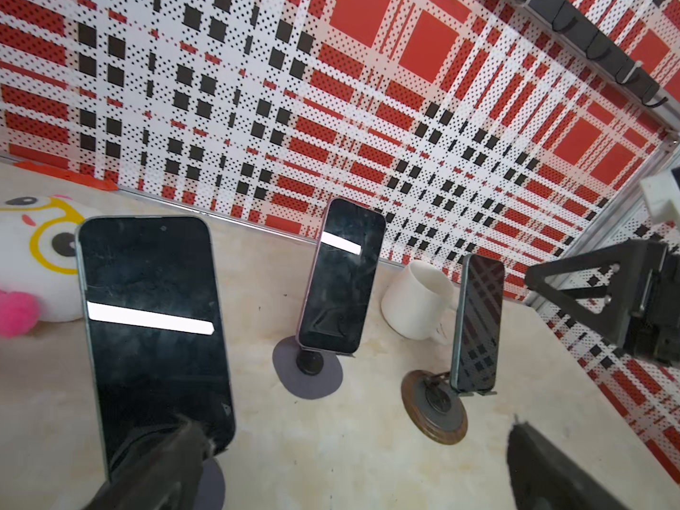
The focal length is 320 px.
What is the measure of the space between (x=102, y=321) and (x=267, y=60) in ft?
1.34

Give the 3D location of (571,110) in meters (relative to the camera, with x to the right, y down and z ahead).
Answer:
(0.423, -0.246, 0.570)

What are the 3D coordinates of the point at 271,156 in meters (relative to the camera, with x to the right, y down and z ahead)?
(-0.114, -0.154, 0.552)

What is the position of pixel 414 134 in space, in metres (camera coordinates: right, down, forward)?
(0.133, -0.196, 0.562)

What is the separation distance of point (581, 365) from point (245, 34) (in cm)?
89.2

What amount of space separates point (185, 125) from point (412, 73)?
35.6 cm

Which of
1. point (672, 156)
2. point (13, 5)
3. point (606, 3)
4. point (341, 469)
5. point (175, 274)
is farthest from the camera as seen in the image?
point (672, 156)

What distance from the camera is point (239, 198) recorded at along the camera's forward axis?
1.924ft

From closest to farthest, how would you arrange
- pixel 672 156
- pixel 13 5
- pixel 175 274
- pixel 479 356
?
pixel 175 274, pixel 479 356, pixel 13 5, pixel 672 156

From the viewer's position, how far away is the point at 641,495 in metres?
0.43

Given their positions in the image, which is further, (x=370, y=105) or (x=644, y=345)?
(x=370, y=105)

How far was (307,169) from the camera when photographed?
574 mm

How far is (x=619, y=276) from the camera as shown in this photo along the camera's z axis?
208mm

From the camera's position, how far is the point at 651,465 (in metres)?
0.49

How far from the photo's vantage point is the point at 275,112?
0.51m

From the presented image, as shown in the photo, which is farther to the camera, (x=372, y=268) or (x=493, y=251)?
(x=493, y=251)

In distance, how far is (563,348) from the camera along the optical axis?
679mm

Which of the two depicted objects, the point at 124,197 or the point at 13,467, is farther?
the point at 124,197

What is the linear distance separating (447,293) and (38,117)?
2.037ft

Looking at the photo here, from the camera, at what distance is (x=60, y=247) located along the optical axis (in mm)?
276

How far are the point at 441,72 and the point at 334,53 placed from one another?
0.17 meters

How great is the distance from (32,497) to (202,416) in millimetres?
122

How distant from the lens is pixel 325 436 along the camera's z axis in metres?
0.32
